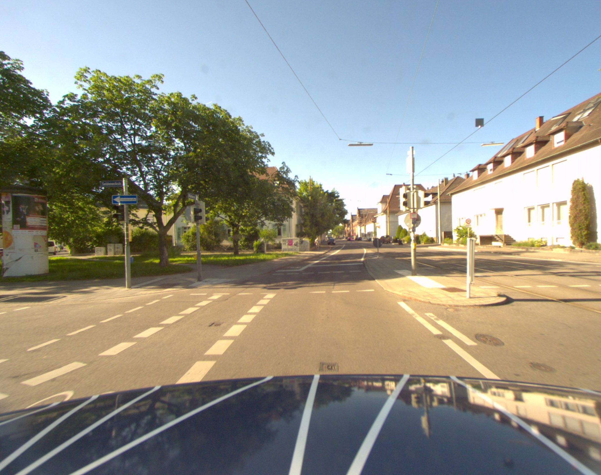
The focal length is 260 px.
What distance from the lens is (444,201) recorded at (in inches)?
1696

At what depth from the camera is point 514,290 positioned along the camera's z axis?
23.5 feet

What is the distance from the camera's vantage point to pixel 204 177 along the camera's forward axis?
39.7 feet

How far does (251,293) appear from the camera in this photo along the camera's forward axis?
28.1 ft

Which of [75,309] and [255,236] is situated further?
[255,236]

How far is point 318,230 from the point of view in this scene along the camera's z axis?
38862mm

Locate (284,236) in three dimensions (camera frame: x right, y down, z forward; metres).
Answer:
(-1.97, -0.08, 35.69)

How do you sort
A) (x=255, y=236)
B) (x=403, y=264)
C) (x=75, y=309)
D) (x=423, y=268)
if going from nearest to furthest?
(x=75, y=309) < (x=423, y=268) < (x=403, y=264) < (x=255, y=236)

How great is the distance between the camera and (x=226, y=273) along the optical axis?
1298cm

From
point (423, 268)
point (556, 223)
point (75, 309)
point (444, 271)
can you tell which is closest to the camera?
point (75, 309)

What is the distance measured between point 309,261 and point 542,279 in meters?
13.3

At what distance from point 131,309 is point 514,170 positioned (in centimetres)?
3085

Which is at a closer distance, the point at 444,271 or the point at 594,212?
the point at 444,271

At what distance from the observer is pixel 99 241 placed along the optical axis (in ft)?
118

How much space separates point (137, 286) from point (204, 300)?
4101 mm

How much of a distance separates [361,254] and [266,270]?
12.0 m

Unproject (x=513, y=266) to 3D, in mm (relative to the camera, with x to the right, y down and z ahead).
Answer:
(10050, 1388, 11819)

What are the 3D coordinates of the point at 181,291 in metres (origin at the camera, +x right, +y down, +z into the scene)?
(-4.00, 1.85, 9.26)

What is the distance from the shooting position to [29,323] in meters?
6.13

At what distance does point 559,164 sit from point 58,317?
30172 mm

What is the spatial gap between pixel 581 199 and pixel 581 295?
54.7ft

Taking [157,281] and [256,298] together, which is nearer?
[256,298]

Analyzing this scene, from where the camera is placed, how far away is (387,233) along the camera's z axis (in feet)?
244
